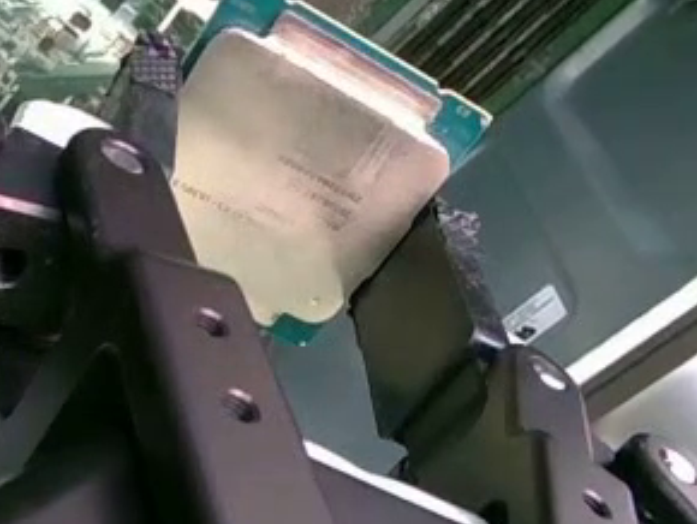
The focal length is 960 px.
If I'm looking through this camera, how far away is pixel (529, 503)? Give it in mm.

96 millimetres

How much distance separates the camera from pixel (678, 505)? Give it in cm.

11.2 centimetres

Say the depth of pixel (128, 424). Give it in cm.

8.2 centimetres

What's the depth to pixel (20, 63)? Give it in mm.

344 millimetres

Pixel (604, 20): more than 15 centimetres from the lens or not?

yep

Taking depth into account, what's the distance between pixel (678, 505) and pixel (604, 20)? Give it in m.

0.276 metres

